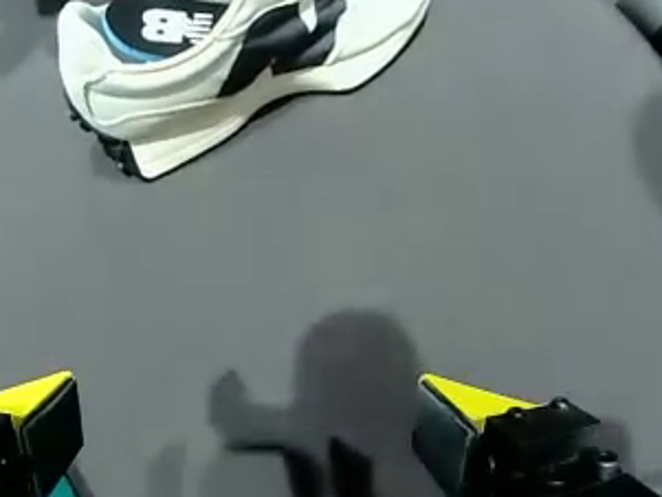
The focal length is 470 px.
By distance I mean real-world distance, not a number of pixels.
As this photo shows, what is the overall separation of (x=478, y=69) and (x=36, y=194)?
1.152 ft

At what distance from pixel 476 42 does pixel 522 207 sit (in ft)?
0.471

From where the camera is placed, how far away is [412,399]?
0.265 m

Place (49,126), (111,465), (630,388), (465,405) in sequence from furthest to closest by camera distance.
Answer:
(49,126) → (630,388) → (111,465) → (465,405)

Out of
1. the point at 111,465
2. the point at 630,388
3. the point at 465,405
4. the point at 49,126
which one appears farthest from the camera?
the point at 49,126

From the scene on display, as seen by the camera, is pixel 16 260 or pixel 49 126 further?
pixel 49 126

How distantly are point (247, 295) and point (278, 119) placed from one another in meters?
0.124

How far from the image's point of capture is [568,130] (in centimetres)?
32.0

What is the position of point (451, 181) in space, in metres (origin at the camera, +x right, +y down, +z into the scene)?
(0.082, -0.044, 0.304)

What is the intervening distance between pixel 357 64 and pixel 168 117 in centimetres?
13.5

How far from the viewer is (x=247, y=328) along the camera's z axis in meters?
0.273

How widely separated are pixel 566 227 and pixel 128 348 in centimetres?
30.1

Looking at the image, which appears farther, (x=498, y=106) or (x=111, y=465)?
(x=498, y=106)

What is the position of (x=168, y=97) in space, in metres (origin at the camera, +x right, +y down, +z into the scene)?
(-0.092, -0.086, 0.244)

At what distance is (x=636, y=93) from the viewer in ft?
1.100

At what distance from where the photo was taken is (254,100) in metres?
0.295

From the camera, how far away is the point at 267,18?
0.238m

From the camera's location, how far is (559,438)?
7.3 centimetres

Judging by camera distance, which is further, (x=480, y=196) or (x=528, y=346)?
(x=480, y=196)

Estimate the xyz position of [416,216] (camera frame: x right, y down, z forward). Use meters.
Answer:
(0.055, -0.020, 0.297)

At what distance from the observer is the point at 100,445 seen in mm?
246

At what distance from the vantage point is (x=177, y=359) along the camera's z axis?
0.265 meters

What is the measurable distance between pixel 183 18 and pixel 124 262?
6.31 inches
